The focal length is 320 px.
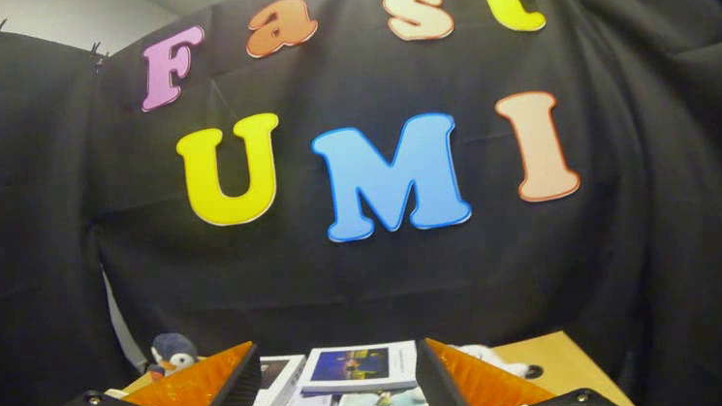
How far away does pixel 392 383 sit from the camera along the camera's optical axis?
0.457m

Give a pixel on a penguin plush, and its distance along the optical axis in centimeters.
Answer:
(172, 356), 47.9 centimeters

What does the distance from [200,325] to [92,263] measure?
513mm

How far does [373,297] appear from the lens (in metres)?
0.753

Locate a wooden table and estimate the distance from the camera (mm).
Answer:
(564, 359), 509 mm

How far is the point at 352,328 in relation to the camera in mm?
760

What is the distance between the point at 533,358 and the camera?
1.836ft

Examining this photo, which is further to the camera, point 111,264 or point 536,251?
point 111,264

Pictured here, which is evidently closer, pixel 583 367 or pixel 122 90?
pixel 583 367

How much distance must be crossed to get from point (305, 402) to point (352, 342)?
1.067 feet

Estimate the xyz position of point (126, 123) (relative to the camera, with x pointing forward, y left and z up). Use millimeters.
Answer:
(873, 821, 341)

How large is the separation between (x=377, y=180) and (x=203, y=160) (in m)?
0.495

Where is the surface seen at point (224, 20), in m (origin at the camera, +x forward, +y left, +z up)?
(0.825, 0.440, 0.709)

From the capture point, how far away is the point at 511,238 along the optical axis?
0.704m

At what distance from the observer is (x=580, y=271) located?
26.45 inches

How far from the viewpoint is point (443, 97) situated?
2.397 ft

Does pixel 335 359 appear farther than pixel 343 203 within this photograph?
No

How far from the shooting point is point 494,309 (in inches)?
27.92

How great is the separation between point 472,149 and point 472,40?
355mm
